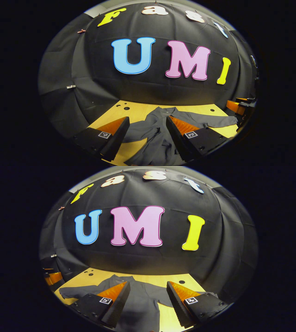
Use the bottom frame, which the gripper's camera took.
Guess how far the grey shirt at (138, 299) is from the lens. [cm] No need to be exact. Estimated at 38 cm.
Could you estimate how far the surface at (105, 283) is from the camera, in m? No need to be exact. 0.44 m.
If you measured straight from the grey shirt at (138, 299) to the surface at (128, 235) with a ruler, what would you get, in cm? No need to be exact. About 51 cm apart.
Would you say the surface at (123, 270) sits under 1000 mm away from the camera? yes
